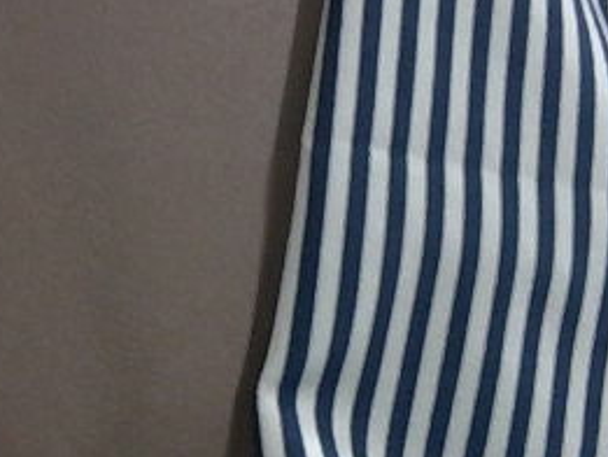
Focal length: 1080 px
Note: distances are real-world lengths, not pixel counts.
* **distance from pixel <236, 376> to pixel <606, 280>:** 69 millimetres
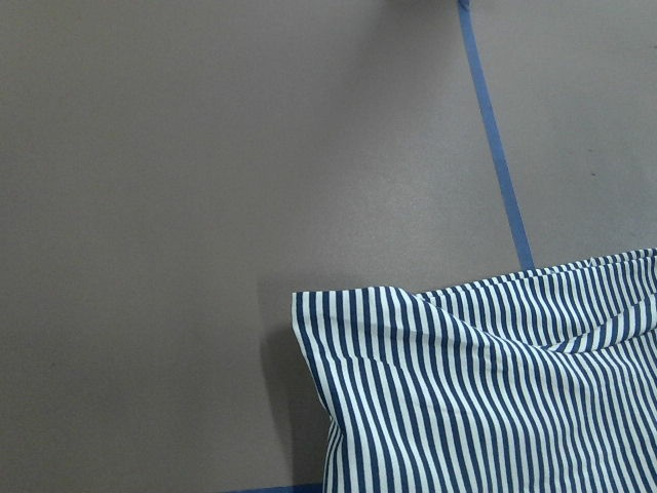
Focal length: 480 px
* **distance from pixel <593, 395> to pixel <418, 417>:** 104 millimetres
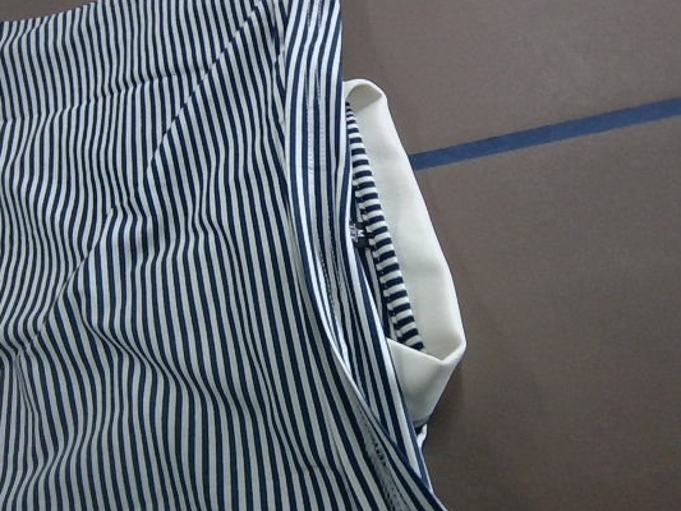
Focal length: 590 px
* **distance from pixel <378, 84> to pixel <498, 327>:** 154 millimetres
